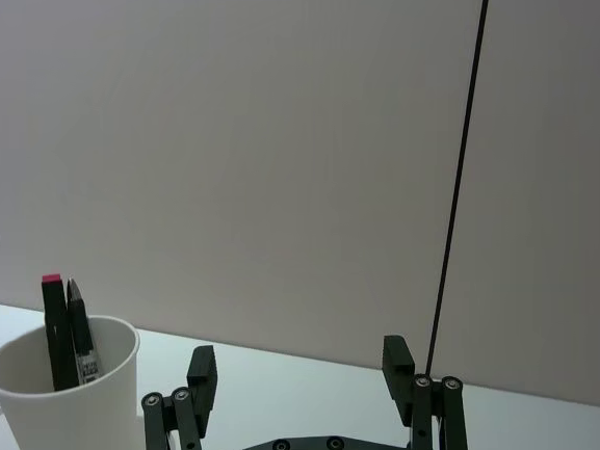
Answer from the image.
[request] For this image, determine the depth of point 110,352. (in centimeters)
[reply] 30.3 cm.
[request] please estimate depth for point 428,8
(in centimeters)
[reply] 30.8 cm.
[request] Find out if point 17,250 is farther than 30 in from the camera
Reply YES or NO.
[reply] NO.
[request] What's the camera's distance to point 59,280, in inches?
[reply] 11.3 in.
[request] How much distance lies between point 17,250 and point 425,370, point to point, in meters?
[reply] 0.507 m.
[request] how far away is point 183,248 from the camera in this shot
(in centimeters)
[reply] 44.0 cm.
